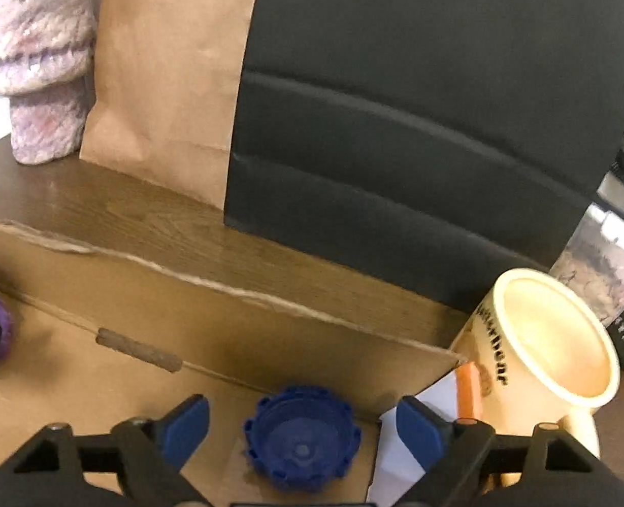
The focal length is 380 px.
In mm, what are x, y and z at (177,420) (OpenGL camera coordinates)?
(-39, -48, -97)

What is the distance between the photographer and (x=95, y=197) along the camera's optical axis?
1.013ft

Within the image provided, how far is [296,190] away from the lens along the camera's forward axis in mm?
273

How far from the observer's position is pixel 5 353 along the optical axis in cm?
16.8

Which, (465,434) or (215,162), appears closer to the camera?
(465,434)

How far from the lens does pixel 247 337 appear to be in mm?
171

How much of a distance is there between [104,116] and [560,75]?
0.398 metres

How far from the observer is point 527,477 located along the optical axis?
0.189ft

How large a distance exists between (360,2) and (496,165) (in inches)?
5.17

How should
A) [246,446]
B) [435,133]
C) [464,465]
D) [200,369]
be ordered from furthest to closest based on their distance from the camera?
[435,133], [200,369], [246,446], [464,465]

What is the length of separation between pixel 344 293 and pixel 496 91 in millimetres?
174

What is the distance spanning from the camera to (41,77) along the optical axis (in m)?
0.280

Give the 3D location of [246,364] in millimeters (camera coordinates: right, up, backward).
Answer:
(-33, -55, -183)

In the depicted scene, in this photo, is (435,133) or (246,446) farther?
(435,133)

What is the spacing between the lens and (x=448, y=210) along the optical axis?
244 mm

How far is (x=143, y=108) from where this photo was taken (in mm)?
307

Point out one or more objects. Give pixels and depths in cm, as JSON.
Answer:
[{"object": "box floor", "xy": [50, 403], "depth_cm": 15.6}, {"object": "dark blue ridged cap", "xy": [303, 446], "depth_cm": 15.8}, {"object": "cream mug", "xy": [552, 337], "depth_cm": 20.3}]
